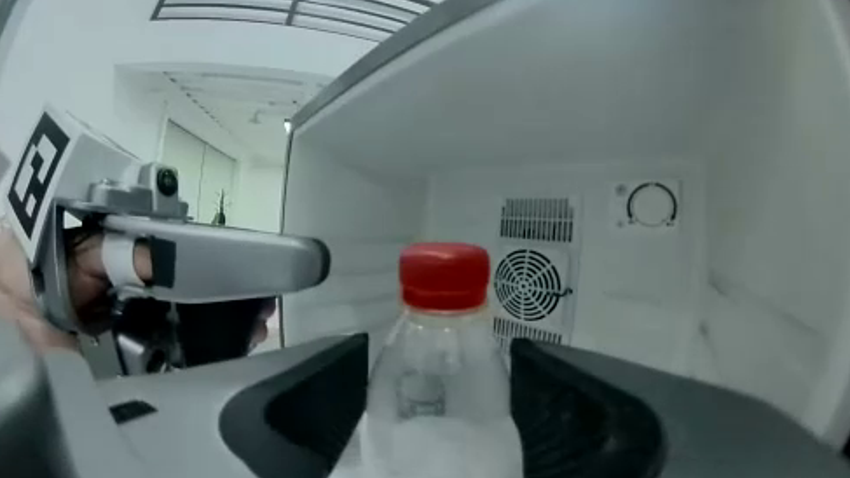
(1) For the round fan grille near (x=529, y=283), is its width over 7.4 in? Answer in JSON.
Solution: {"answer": false}
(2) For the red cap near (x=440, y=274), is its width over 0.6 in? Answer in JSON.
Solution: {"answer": true}
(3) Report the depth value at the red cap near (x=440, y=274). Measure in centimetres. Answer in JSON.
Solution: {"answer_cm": 7.4}
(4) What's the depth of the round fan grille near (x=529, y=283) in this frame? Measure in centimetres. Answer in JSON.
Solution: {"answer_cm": 27.4}
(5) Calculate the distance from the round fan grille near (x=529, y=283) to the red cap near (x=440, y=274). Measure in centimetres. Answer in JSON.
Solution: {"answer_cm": 23.2}
